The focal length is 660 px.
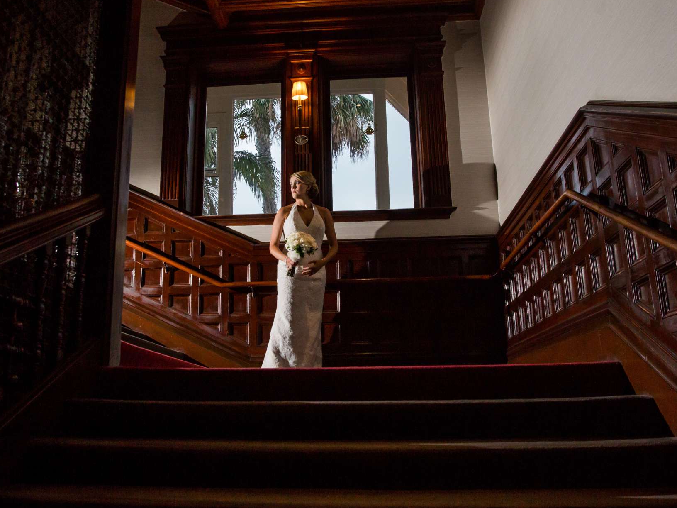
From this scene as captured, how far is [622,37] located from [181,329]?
4459 mm

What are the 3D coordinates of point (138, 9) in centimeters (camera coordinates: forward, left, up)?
(348, 108, 132)

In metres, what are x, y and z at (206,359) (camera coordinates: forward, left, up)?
(6.15, 1.24, -0.99)

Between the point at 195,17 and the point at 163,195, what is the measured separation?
85.9 inches

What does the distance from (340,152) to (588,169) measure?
15.8m

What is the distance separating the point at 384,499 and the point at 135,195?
16.9 ft

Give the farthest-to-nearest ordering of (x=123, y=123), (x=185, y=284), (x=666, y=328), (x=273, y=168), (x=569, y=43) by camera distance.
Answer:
(x=273, y=168) → (x=185, y=284) → (x=569, y=43) → (x=123, y=123) → (x=666, y=328)

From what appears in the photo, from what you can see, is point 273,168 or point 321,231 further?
point 273,168

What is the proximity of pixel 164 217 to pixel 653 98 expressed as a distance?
189 inches

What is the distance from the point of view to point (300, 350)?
4736 mm

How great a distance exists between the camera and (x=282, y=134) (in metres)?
7.20

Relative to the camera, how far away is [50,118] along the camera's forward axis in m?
2.86

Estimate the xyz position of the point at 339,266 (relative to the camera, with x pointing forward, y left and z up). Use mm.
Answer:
(6644, -3, -121)

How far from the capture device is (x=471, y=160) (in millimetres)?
6953

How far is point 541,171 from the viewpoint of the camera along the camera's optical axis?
4.72 meters

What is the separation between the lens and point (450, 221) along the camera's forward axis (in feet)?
22.4

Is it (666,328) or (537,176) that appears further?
(537,176)

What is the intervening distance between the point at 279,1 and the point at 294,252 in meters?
3.57

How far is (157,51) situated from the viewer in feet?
24.7

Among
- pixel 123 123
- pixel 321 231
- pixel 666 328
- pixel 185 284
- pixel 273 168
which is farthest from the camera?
pixel 273 168

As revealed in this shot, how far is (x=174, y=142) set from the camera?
715 centimetres

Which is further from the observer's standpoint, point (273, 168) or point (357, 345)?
point (273, 168)

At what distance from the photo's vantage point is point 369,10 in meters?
7.24
